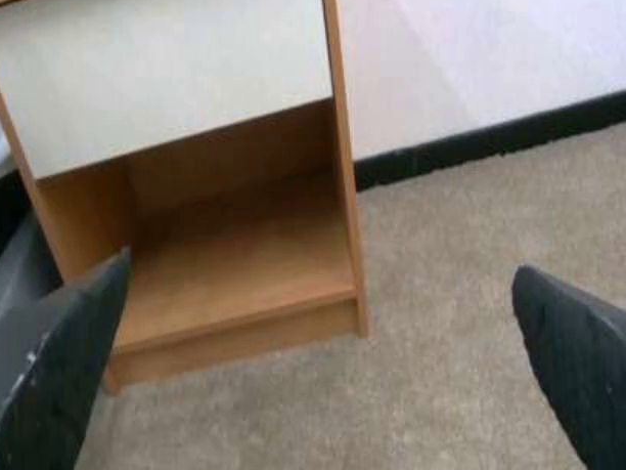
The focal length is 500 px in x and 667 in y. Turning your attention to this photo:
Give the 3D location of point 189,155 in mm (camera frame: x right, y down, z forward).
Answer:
(-222, -108, 899)

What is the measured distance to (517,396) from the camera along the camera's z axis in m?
0.60

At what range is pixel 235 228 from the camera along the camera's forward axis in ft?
2.72

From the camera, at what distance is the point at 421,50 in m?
0.88

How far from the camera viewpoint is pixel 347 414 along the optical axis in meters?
0.63

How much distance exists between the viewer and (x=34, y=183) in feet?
1.86

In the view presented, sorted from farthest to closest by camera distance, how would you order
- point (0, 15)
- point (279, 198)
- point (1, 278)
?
1. point (279, 198)
2. point (1, 278)
3. point (0, 15)

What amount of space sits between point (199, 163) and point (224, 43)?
16.07 inches

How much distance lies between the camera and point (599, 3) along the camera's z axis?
34.68 inches

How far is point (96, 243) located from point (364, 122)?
0.49 metres

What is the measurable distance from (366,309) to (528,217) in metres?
0.32

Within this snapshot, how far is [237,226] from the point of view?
2.736ft

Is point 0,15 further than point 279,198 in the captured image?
No

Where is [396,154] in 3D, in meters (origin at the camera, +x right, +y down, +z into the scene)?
(0.154, -0.112, 0.958)

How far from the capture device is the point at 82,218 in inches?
26.56

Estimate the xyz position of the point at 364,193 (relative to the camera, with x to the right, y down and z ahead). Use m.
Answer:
(0.097, -0.059, 0.970)

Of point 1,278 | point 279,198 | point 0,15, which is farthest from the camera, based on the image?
point 279,198

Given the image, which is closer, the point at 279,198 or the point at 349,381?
the point at 349,381

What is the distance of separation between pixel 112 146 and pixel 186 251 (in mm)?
274

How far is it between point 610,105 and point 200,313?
2.593ft

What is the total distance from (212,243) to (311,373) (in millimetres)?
248

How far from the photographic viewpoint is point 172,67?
1.708ft
